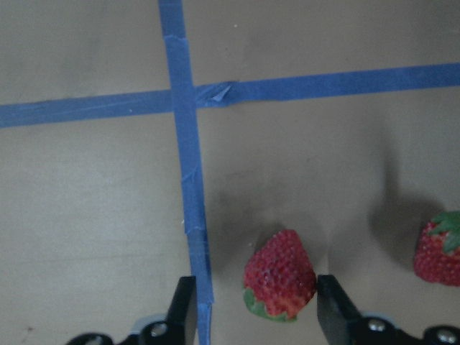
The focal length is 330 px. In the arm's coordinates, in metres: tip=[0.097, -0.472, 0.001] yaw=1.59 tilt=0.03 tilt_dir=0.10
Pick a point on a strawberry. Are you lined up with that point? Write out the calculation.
Strawberry: at (280, 277)
Going straight down, the gripper lands at: (256, 293)
Gap right in the picture ≈ 0.009 m
Gap up in the picture ≈ 0.017 m
Picture right, in the arm's axes = (cos(yaw), sin(yaw)) = (cos(1.59), sin(1.59)) = (-0.019, 1.000)
Picture up, in the arm's axes = (-sin(yaw), cos(yaw)) = (-1.000, -0.019)
Move = gap right · picture right + gap up · picture up = 0.009 · (-0.019, 1.000) + 0.017 · (-1.000, -0.019) = (-0.017, 0.009) m
New position = tip + move = (0.097, -0.472) + (-0.017, 0.009) = (0.080, -0.463) m
Length of the move = √((-0.017)² + 0.009²) = 0.019 m
Lined up (within 0.02 m)? 0.019 < 0.02, so yes
